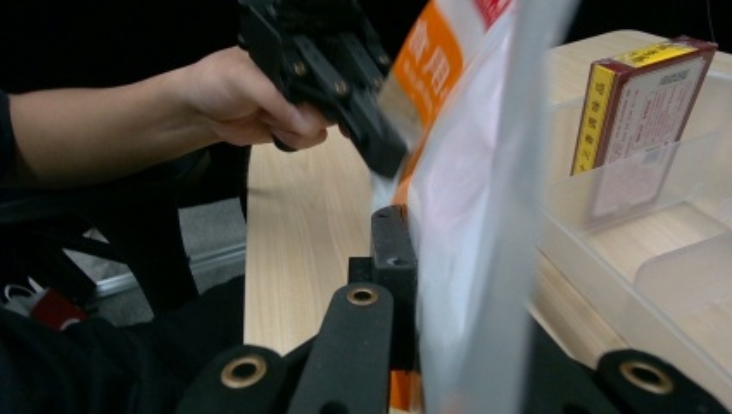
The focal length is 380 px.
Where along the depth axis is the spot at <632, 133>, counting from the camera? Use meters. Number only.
0.233
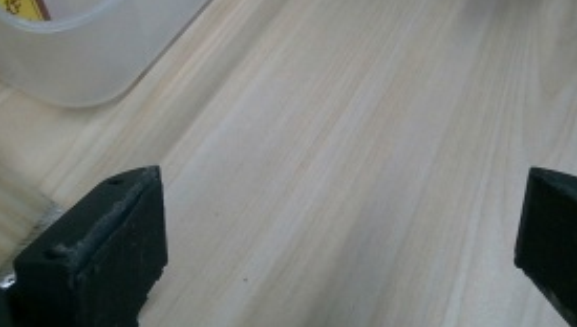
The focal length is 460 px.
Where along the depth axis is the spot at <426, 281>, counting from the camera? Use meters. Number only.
0.156
